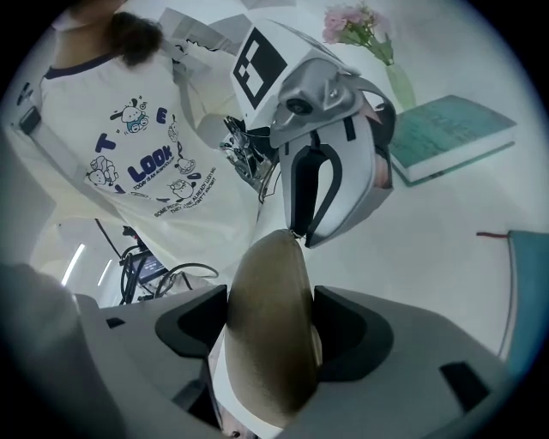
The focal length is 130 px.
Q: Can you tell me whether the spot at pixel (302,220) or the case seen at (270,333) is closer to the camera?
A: case seen at (270,333)
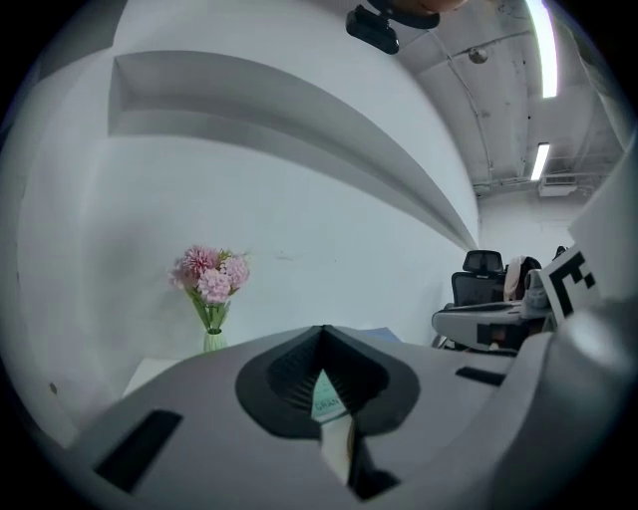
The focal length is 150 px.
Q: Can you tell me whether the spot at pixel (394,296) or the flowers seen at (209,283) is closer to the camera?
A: flowers seen at (209,283)
